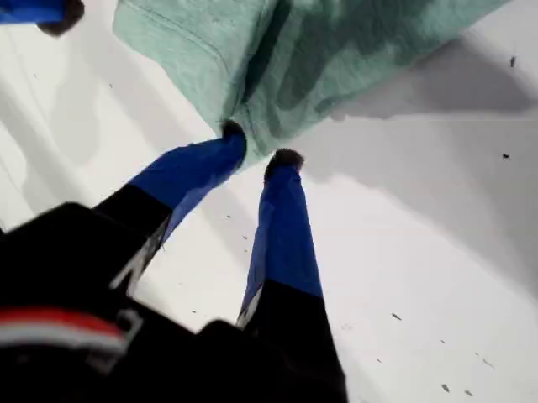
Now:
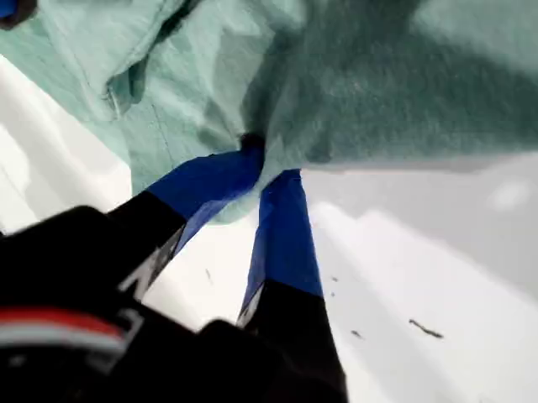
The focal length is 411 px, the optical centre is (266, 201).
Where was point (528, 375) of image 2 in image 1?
[397, 320]
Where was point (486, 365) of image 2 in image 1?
[370, 316]
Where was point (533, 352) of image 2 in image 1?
[395, 299]
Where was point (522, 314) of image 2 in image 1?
[382, 268]
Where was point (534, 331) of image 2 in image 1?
[392, 281]
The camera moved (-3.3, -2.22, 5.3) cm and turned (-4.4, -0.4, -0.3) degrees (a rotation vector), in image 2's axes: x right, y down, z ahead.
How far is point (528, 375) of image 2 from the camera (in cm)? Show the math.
Match in image 1: (397, 320)
Lens distortion: small
With the camera's turn undone = (397, 320) rotated by (4.4, 0.4, 0.3) degrees = (397, 287)
Parallax in x = 397 − 528 = -131 px
Pixels from centre = 397 − 266 = 131 px
Depth = (focal length × move right − pixels from centre × move ahead) ÷ parallax = (411 × (-3.3) − 131 × 5.3) ÷ (-131) = (-1356.3 − 694.3) ÷ (-131) = -2050.6 ÷ (-131) = 15.7 cm
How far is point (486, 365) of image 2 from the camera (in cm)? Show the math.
Match in image 1: (370, 316)
Lens distortion: small
With the camera's turn undone = (370, 316) rotated by (4.4, 0.4, 0.3) degrees = (371, 283)
Parallax in x = 371 − 486 = -115 px
Pixels from centre = 371 − 266 = 105 px
Depth = (focal length × move right − pixels from centre × move ahead) ÷ parallax = (411 × (-3.3) − 105 × 5.3) ÷ (-115) = (-1356.3 − 556.5) ÷ (-115) = -1912.8 ÷ (-115) = 16.6 cm
